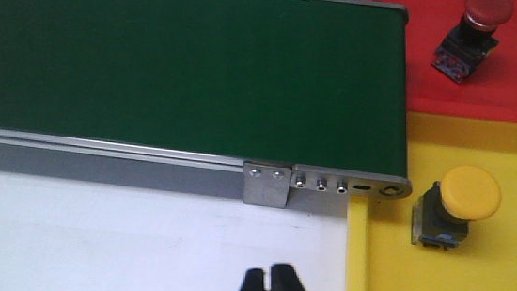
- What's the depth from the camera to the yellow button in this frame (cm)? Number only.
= 29.7
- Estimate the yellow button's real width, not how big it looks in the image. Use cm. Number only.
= 3.7
